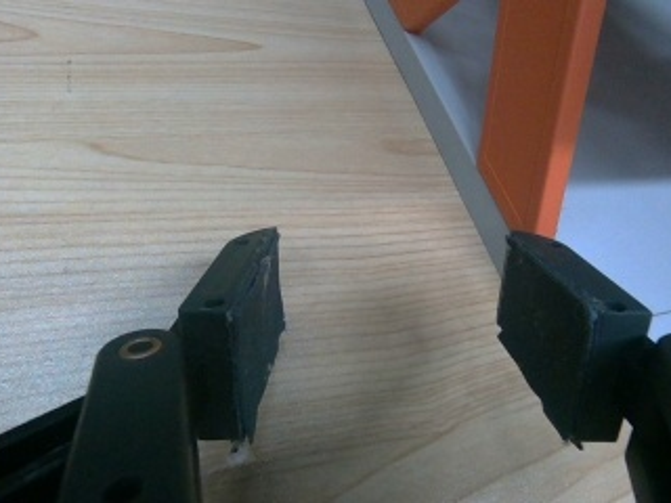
1. Looking at this photo, is the surface at 114,227 farther from the camera than the surface at 101,22? Reply YES or NO.
NO
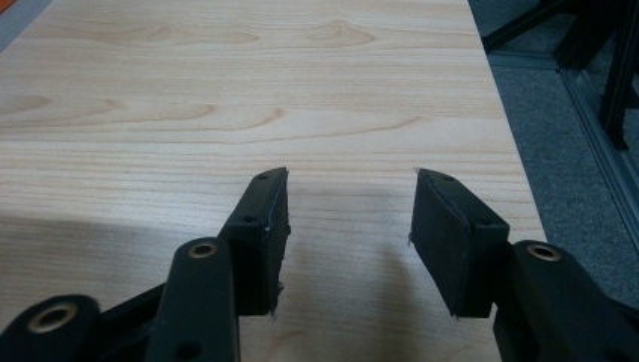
2. Looking at this photo, is the surface at 344,287 farther from the camera than the surface at 276,166? Reply YES or NO.
NO
